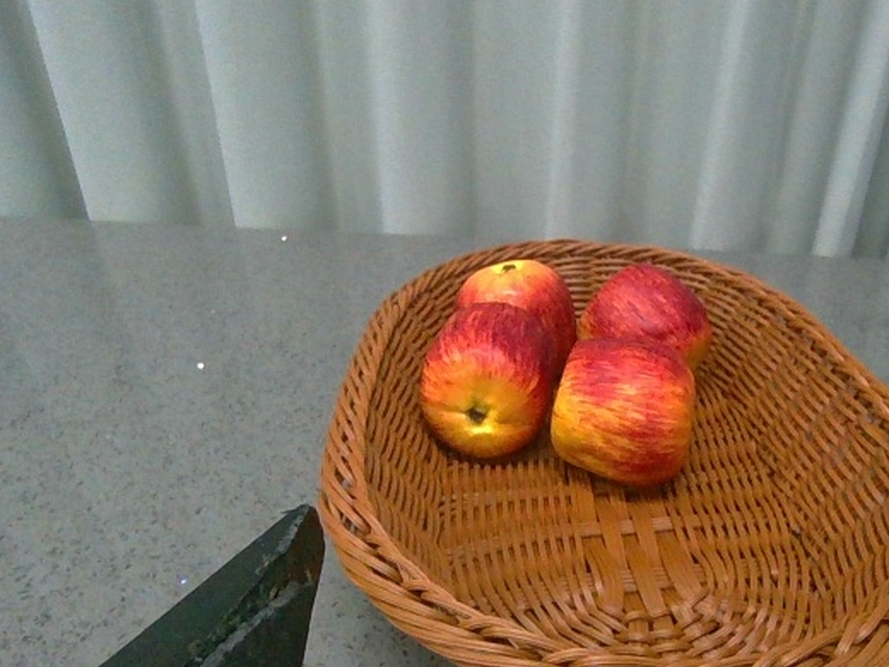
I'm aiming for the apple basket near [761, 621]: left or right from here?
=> right
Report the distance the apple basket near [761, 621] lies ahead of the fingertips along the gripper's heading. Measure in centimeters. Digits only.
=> 9.7
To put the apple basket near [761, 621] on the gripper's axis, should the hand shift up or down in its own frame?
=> down
